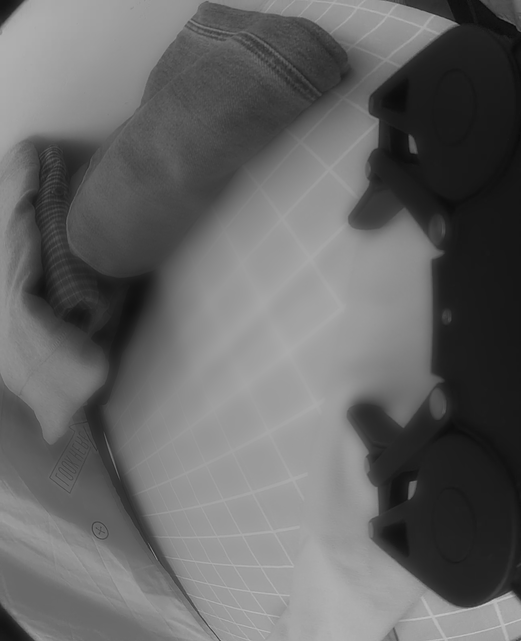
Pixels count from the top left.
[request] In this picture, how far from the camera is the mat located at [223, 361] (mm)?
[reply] approximately 226 mm
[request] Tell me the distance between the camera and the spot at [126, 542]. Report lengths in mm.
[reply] approximately 297 mm
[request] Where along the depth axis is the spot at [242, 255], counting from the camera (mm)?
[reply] approximately 217 mm
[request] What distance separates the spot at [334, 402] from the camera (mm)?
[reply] approximately 159 mm
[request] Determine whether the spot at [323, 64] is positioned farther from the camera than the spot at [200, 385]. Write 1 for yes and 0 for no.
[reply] 0
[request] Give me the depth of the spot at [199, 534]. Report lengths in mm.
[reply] approximately 255 mm
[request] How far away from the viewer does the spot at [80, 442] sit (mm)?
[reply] approximately 366 mm
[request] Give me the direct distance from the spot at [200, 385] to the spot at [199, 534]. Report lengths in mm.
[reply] approximately 185 mm
